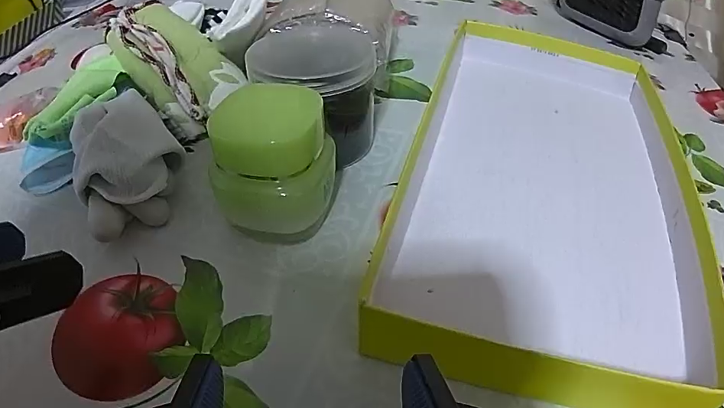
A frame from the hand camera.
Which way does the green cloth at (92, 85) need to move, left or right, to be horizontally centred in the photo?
right
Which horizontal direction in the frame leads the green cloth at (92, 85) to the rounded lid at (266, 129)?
right
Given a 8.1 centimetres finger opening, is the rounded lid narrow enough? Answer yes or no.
yes
